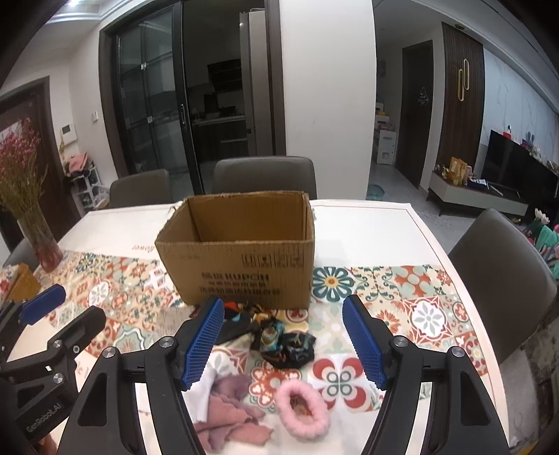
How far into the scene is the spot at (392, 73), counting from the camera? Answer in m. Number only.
2.40
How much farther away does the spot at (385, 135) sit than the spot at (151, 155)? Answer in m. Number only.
1.35
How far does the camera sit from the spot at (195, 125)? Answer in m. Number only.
2.92
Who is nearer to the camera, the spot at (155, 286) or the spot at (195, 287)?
spot at (195, 287)
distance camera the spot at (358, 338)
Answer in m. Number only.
0.09
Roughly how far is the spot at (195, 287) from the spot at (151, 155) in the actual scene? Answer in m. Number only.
1.76
